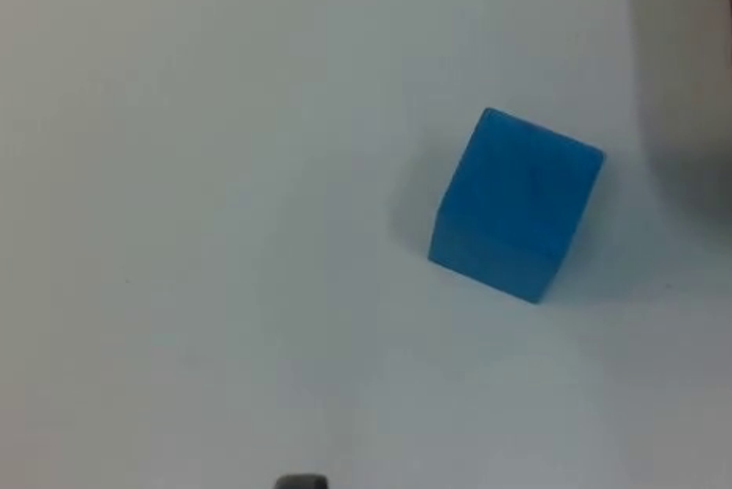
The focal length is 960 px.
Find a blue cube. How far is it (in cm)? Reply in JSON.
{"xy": [516, 205], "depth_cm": 35.4}
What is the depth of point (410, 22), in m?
0.44
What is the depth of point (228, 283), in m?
0.39
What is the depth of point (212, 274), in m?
0.40
